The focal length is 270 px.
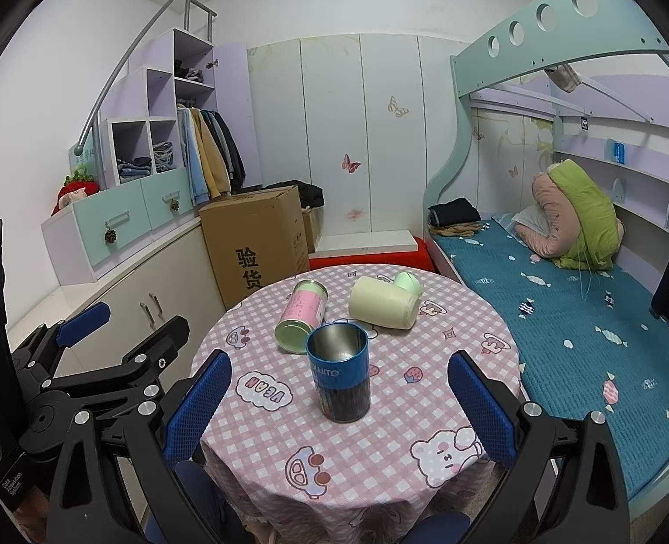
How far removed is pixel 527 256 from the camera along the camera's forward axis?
1212 mm

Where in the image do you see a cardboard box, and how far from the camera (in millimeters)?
[259,246], 1210 millimeters

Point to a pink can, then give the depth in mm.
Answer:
[303, 315], 408 mm

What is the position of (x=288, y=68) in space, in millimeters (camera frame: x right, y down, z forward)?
(-307, -1357, 1401)

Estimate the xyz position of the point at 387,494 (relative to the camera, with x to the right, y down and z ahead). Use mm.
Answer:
(53, 223, 198)

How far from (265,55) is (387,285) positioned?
184.3 cm

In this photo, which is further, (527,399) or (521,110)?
(521,110)

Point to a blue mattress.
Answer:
(577, 308)

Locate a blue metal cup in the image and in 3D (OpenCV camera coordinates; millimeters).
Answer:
(339,372), at (5, 98, 252)

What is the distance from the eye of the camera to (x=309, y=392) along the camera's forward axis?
34.5cm

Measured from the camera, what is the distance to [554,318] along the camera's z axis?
0.754 metres

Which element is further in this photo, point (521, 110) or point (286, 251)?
point (521, 110)

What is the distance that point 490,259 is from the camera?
4.042 feet

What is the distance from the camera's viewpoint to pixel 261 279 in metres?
1.292

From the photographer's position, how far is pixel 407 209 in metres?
1.790

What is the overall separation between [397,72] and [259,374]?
1840mm

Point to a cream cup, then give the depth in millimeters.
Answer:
(384, 302), 422 millimeters

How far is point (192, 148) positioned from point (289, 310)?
1220 millimetres

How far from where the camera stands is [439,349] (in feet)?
1.269

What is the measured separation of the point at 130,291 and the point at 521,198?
7.829 ft

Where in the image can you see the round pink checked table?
[443,388]

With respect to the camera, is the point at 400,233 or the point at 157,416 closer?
the point at 157,416

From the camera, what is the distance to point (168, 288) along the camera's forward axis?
3.127ft
